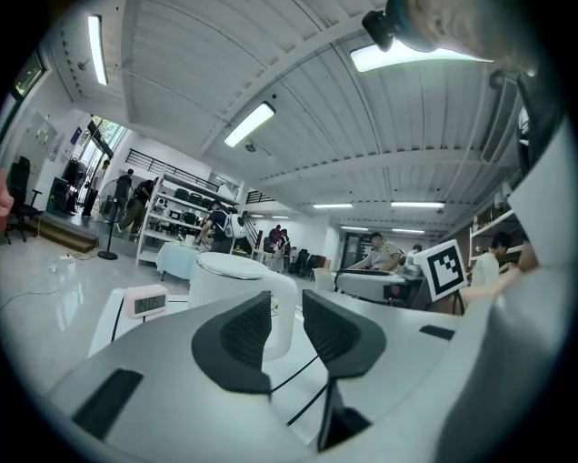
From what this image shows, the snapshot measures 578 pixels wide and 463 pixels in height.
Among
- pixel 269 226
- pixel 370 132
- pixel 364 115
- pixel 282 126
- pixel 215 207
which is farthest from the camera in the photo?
pixel 269 226

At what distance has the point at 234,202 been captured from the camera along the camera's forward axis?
10.650 ft

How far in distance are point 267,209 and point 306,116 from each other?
425.9 cm

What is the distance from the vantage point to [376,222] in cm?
458.0

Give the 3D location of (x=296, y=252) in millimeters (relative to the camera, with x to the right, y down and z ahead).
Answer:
(319, 866, 5616)

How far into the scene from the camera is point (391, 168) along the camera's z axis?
2072 millimetres

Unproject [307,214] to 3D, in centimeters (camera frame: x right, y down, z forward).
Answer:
(72.2, -67.0, 524.0)

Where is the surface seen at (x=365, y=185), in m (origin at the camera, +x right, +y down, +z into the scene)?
(1.791, -1.068, 2.856)

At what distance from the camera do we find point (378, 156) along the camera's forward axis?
1.84 meters

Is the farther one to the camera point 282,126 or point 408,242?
point 408,242

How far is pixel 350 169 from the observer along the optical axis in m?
2.29

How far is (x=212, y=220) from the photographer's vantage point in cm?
201.2

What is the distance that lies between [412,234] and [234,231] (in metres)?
5.79

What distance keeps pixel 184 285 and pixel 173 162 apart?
253.22 inches

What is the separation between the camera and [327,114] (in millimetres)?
1443

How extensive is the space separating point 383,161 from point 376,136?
44.1 centimetres

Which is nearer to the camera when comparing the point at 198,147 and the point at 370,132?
the point at 370,132

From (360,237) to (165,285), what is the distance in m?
6.04

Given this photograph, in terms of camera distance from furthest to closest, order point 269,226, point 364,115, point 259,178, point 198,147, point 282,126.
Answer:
1. point 269,226
2. point 259,178
3. point 198,147
4. point 282,126
5. point 364,115

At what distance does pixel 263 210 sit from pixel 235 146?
3.33 meters

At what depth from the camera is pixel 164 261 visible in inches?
64.78

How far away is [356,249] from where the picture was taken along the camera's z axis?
527.1 centimetres

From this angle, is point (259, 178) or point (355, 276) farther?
point (259, 178)
